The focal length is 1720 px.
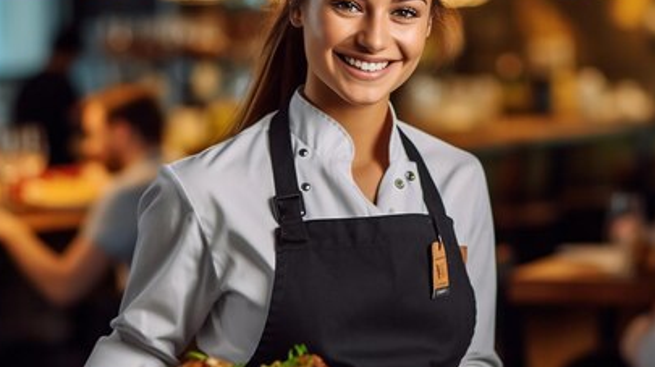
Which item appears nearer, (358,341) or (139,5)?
(358,341)

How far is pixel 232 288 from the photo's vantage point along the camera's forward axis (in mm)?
2143

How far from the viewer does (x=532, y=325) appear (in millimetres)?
10129

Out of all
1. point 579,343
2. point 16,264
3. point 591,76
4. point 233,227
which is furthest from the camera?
point 591,76

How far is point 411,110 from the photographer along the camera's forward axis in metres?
12.6

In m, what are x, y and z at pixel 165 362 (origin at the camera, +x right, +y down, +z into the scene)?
(-0.21, 0.23, 2.20)

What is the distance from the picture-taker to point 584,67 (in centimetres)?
1785

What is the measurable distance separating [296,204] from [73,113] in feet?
28.5

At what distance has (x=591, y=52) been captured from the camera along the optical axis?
1790 centimetres

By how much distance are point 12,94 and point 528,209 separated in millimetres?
7918

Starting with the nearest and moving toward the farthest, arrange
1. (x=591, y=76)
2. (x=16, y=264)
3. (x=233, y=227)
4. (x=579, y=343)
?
(x=233, y=227)
(x=16, y=264)
(x=579, y=343)
(x=591, y=76)

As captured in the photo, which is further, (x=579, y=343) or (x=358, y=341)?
(x=579, y=343)

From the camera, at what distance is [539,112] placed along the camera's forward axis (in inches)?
574

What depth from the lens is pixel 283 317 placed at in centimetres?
212

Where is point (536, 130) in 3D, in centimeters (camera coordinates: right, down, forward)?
(158, -40, 1299)

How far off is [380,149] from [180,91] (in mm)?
11103

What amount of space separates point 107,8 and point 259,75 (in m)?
16.1

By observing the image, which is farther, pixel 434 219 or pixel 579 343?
pixel 579 343

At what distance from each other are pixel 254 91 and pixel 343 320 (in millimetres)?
448

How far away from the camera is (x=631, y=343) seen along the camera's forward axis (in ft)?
16.5

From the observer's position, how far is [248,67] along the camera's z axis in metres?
13.1

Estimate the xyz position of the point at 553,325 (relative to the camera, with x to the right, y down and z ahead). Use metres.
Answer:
(1.34, 0.84, 10.15)

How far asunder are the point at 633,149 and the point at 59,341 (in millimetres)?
8700
